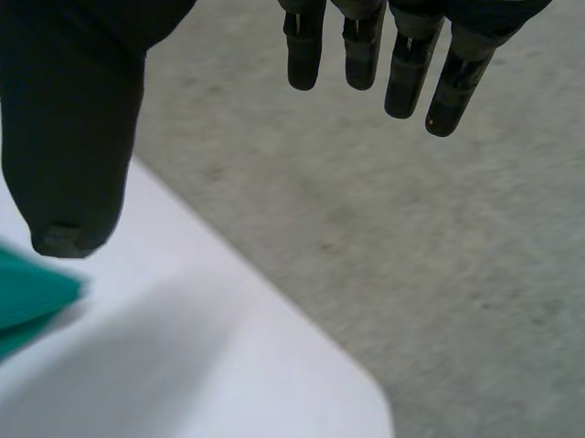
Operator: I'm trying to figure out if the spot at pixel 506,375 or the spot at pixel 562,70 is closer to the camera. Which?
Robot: The spot at pixel 562,70.
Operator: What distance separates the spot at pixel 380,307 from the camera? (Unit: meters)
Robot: 0.55 m.
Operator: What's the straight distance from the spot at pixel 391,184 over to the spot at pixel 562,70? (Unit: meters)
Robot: 0.25 m.
